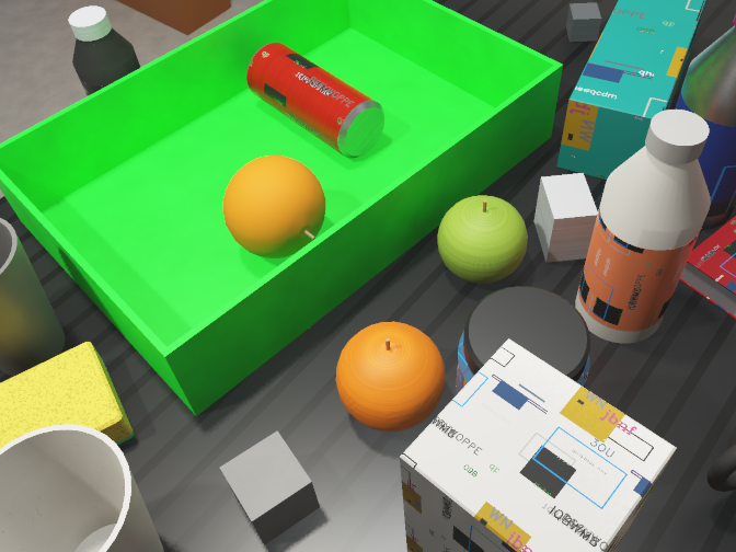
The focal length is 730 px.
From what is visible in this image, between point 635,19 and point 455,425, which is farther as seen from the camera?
point 635,19

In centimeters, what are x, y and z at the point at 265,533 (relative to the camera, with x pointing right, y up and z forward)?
(-6.0, -15.0, 42.7)

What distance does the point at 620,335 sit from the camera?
49.9cm

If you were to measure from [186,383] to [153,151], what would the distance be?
277 millimetres

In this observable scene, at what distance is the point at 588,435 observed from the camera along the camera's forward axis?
0.815 feet

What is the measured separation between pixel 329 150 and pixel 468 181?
0.447ft

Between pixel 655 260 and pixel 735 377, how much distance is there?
11.6 centimetres

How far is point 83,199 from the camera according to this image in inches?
24.71

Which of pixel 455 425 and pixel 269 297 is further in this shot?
pixel 269 297

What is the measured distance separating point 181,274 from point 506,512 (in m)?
0.391

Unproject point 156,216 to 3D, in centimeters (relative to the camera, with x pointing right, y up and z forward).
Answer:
(-17.6, 5.0, 60.9)

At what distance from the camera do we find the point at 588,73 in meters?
0.578

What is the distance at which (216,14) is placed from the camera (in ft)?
7.749

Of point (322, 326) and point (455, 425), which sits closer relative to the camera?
point (455, 425)

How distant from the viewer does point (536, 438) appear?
249 mm

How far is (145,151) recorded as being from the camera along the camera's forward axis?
66.1 cm

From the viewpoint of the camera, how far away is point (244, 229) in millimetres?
524
